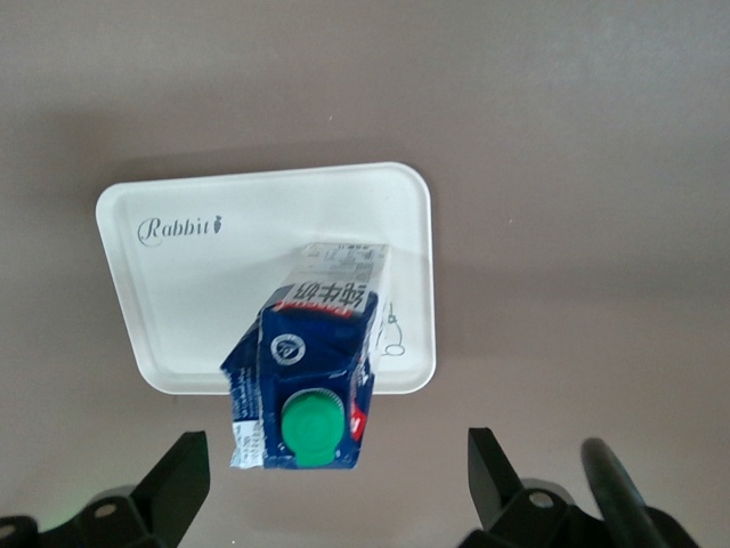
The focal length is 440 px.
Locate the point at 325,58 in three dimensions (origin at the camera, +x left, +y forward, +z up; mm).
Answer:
(34, 349, 172)

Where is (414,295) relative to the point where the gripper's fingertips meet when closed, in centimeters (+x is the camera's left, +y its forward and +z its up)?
(-5.3, 23.6, 4.2)

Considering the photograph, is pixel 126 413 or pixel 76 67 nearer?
pixel 76 67

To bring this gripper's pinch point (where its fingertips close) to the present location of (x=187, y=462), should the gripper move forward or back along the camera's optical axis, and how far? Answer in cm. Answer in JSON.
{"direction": "back", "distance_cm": 3.3}

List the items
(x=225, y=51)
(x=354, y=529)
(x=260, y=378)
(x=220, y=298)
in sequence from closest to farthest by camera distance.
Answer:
(x=260, y=378) → (x=225, y=51) → (x=220, y=298) → (x=354, y=529)

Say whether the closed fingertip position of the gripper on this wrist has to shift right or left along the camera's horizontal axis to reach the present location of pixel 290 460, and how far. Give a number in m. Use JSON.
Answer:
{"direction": "left", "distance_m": 0.029}

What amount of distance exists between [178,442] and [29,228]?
0.413 metres

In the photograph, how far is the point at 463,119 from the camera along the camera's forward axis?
1.153 ft

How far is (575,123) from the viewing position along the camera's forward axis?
0.343 meters

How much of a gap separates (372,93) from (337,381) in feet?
0.790

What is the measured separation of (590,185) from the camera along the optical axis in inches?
14.04

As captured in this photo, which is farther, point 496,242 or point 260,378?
point 496,242

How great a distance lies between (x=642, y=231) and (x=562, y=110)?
122 mm

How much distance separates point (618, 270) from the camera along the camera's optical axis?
0.376m

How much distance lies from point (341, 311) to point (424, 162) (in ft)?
0.564

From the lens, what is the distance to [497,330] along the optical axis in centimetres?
40.8

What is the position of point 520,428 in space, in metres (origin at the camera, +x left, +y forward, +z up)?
(-0.153, 0.440, -0.153)

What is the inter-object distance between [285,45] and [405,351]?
283 mm

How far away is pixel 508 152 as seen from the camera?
1.167 feet

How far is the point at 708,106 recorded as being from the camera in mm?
328

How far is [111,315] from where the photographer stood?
453 mm

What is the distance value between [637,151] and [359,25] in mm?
238

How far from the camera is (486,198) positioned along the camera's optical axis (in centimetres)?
37.0

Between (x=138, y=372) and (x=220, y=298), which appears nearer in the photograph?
(x=220, y=298)

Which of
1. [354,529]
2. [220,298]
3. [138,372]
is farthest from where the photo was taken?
[354,529]

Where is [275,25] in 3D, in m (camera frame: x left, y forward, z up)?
(0.073, 0.346, 0.197)

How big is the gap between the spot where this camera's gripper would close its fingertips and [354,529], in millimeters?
423
